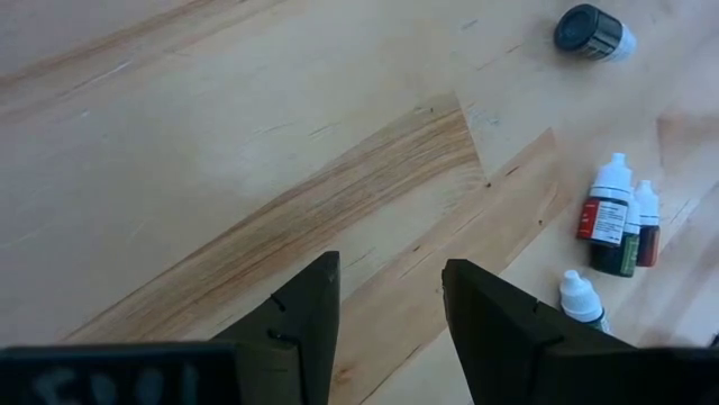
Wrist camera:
**Question:** What's the depth of pixel (298, 325) in this frame (cm)?
**Answer:** 6.3 centimeters

**Question:** Let me know the depth of pixel (196, 110). Give it in cm.
**Answer:** 9.8 centimeters

**Question:** pixel (260, 75) further than 20 centimeters from cam
Yes or no?
**Answer:** no

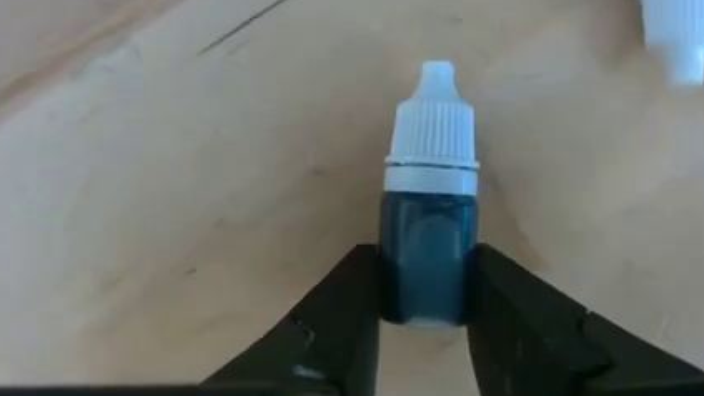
**Question:** What's the depth of pixel (546, 145) in this frame (cm)?
**Answer:** 10.9 centimeters

**Question:** Let me know the depth of pixel (65, 321). Give it in cm.
**Answer:** 11.2 centimeters

**Question:** pixel (373, 115) further than 6.9 centimeters from cam
Yes or no?
**Answer:** yes

